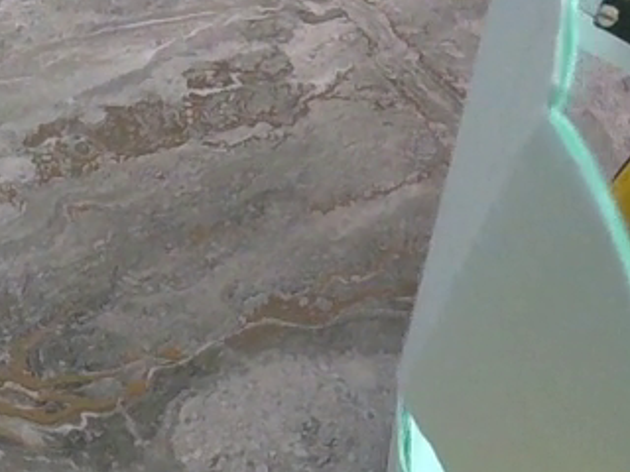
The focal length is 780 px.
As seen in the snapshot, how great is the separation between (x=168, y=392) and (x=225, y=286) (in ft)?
0.145

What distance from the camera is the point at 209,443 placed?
0.224 meters

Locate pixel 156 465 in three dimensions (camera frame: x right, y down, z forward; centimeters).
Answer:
(-4.4, 6.5, 21.7)

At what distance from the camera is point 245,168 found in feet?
0.979

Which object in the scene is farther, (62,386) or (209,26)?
(209,26)

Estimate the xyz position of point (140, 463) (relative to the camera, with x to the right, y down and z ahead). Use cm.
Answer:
(-4.9, 6.4, 21.6)

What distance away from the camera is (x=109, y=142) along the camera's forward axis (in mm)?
291

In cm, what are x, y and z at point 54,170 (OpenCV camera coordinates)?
(-8.9, -2.2, 27.7)

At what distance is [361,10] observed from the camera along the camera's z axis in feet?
1.255

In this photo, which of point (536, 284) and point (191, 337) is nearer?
point (536, 284)

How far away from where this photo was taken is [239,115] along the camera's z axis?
1.037 ft

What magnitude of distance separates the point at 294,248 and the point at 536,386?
224mm

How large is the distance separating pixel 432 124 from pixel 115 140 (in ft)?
0.437

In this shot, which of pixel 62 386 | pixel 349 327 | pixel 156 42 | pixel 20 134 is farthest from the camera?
pixel 156 42

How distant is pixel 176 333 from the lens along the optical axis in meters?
0.246

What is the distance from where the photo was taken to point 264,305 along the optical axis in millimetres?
260

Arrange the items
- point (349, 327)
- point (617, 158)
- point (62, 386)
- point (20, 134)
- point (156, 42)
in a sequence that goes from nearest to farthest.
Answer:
point (62, 386) → point (349, 327) → point (20, 134) → point (156, 42) → point (617, 158)

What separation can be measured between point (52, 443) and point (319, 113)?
174mm

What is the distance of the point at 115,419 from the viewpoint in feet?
0.730

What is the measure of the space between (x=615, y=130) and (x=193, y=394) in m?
0.249

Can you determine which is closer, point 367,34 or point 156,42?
point 156,42

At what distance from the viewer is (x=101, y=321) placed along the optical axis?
242 mm

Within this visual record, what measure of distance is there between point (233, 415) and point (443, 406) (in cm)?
17.0
